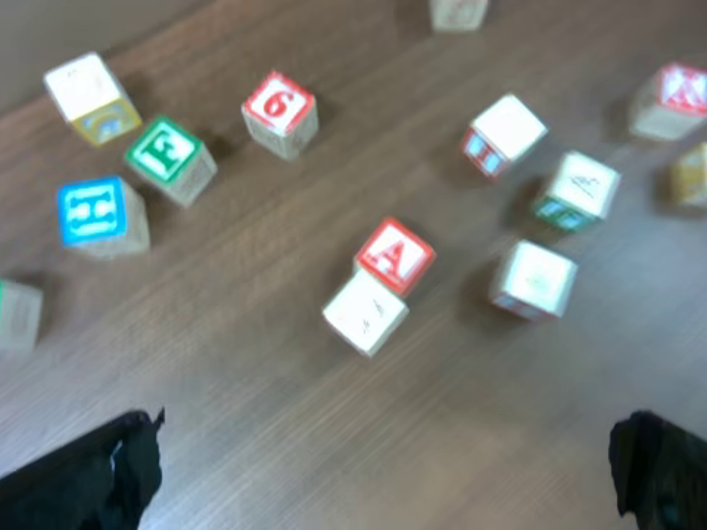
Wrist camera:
To grasp the dog-picture cube at <103, 218>, the jaws have to slide left.
Distance from the claw tips to the green-faced cube at <575, 200> is estimated at 20.3 cm.
Moving straight along its axis, the tool tip reaches the level of the dog-picture cube at <103, 218> after 15.0 cm.
